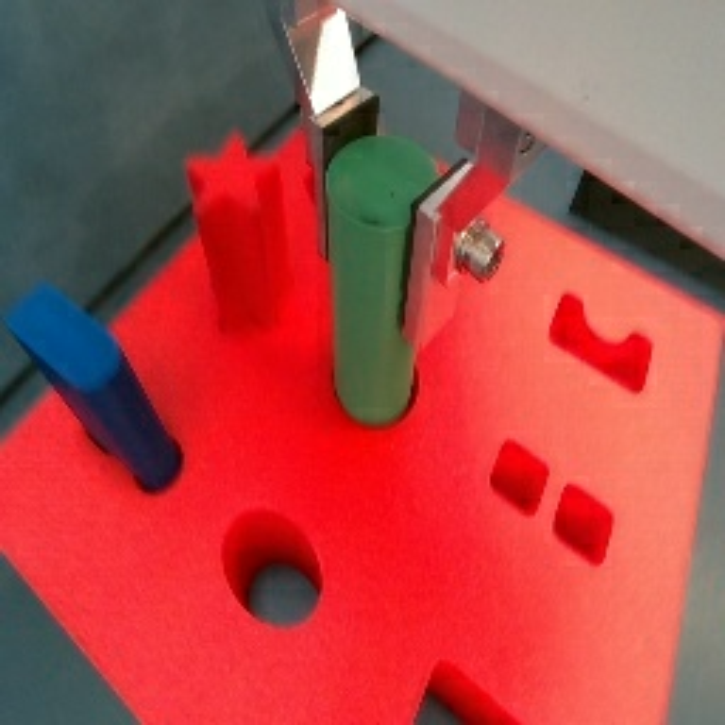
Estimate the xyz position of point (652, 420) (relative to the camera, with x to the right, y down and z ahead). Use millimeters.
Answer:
(121, 17, 178)

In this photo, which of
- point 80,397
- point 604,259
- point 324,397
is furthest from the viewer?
point 604,259

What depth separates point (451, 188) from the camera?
11.0 centimetres

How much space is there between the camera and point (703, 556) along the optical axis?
0.204 meters

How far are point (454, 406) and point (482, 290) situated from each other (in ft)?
0.169

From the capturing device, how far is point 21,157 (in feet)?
0.791

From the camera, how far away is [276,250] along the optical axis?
182mm

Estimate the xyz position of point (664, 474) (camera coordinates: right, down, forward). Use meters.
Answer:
(0.119, 0.031, 0.168)

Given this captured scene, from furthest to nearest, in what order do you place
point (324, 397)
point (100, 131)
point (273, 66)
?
point (273, 66) → point (100, 131) → point (324, 397)

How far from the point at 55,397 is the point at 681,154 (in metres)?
0.206

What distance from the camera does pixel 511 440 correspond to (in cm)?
17.3

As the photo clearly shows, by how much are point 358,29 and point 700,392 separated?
1.131 feet

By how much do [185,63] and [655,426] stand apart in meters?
0.316

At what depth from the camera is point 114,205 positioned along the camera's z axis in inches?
10.68

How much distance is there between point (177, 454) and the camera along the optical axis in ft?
0.545

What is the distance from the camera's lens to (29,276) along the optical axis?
0.244 metres

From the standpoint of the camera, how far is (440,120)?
35.5 centimetres

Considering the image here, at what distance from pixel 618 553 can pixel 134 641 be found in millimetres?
164

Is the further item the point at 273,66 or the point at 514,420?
the point at 273,66

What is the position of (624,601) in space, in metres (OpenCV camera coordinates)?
(0.091, 0.059, 0.147)

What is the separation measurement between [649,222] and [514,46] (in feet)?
0.896

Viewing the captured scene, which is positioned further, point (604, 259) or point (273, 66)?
point (273, 66)
